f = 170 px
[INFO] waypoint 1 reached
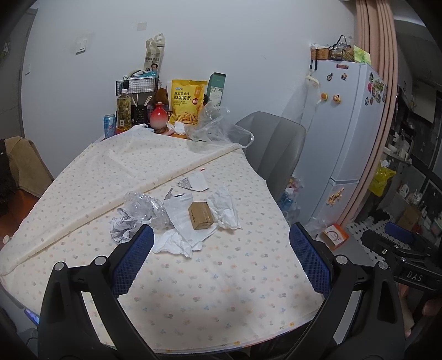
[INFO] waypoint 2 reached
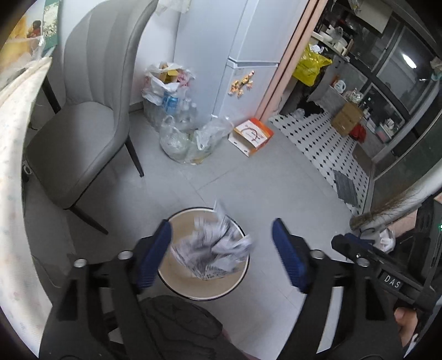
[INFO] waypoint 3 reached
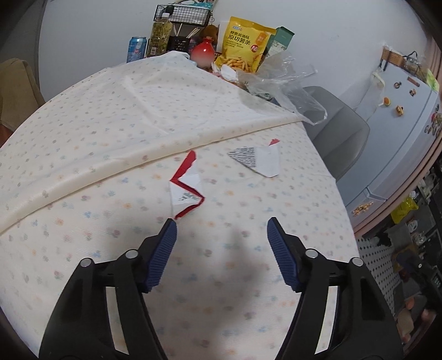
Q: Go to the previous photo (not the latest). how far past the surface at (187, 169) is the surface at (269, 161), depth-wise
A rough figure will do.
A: Approximately 8 inches
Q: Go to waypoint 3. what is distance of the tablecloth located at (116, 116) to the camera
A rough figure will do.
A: Approximately 9 inches
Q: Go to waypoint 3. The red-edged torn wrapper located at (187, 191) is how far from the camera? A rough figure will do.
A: Approximately 7 inches
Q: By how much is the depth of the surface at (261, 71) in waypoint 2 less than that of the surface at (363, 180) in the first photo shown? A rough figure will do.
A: 9 inches
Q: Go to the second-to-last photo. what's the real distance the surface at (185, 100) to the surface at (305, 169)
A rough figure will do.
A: Approximately 40 inches
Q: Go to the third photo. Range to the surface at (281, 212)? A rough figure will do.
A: Approximately 8 inches
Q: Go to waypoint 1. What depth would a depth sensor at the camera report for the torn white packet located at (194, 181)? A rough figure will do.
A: Approximately 17 inches
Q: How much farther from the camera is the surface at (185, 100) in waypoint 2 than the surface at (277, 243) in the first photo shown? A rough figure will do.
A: 23 inches
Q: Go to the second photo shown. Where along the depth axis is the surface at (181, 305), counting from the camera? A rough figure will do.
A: Approximately 10 inches
